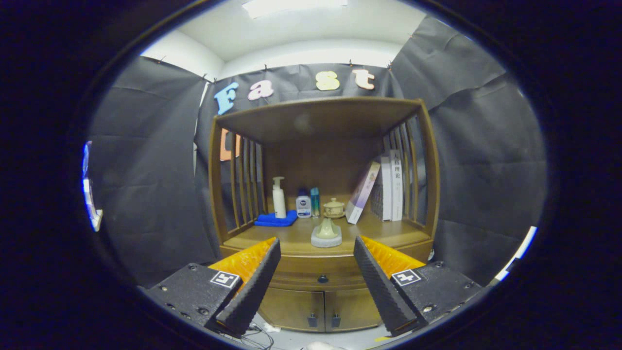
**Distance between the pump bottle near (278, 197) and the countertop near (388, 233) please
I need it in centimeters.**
I'd say 41.7 centimeters.

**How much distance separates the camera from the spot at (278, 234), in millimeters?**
Somewhere near 432 millimeters.

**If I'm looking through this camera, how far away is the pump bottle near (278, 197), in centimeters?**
58.8 centimeters from the camera.

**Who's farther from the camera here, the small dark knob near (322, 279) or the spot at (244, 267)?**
The small dark knob near (322, 279) is more distant.

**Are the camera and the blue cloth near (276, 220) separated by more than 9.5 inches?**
yes

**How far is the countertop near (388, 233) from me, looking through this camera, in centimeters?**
Maybe 37.2 centimeters.

